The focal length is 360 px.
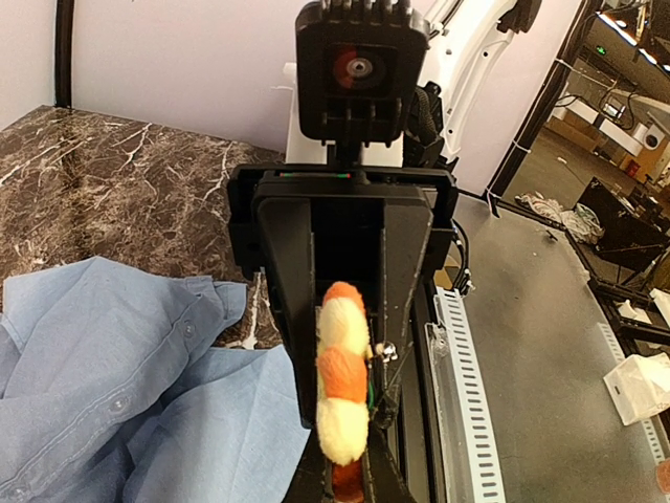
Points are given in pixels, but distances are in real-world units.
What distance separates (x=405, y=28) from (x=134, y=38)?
29.24 inches

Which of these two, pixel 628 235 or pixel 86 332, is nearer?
pixel 86 332

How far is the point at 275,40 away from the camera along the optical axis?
58.3cm

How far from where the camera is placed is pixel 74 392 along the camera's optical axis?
0.470ft

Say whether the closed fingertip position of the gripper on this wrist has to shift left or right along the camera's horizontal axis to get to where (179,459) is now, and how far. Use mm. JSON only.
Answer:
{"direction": "left", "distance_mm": 99}

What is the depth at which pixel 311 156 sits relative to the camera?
17.2 cm

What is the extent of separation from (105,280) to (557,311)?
636 mm

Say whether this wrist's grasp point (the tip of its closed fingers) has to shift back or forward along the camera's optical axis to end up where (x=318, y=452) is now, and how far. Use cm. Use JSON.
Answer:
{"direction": "back", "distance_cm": 1.8}

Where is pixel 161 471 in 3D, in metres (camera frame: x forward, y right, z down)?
(0.173, -0.102, 0.134)

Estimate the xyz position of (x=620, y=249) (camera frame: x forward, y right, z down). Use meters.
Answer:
(2.698, 2.822, 0.003)

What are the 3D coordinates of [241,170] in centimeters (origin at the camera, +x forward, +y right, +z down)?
(15.2, -3.9, -3.5)

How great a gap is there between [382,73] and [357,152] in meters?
0.06

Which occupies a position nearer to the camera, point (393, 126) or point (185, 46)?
point (393, 126)

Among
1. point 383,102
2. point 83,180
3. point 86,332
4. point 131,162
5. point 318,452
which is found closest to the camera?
point 318,452

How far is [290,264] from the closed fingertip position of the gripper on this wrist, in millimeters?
59

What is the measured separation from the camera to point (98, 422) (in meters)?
0.16

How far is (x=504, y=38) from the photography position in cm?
32.7

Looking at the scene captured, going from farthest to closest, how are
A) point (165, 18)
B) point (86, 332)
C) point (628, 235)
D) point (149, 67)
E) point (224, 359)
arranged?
point (628, 235)
point (149, 67)
point (165, 18)
point (224, 359)
point (86, 332)

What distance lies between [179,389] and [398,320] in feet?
0.79

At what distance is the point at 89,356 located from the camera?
16.4cm

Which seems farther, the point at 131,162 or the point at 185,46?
the point at 185,46

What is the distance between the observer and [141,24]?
55.2 centimetres

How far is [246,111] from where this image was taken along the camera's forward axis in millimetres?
674

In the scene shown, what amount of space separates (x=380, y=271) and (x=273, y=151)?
1.901 feet

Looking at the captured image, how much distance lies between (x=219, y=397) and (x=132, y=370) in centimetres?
10.7

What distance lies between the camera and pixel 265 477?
240mm

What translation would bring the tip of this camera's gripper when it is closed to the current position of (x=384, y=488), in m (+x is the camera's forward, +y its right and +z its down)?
(-0.033, 0.008, -0.007)
